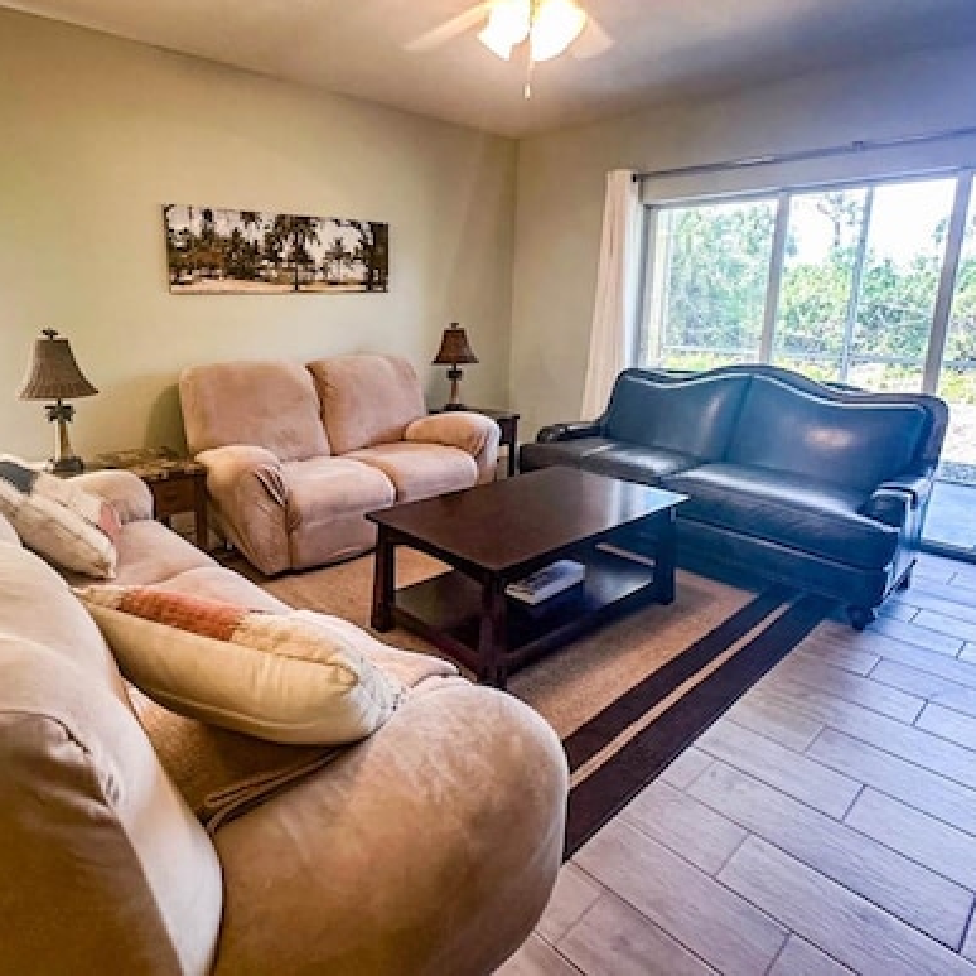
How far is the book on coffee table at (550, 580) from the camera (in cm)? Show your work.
Opposite edges: (513, 600), (584, 565)
Actual span ≈ 29.3 cm
Apparent span = √((584 - 513)² + (600 - 565)²) = 79 px
Focal length ≈ 660 px
Distance = focal length × actual span / apparent span = 660 × 29.3 / 79 = 244.8 cm
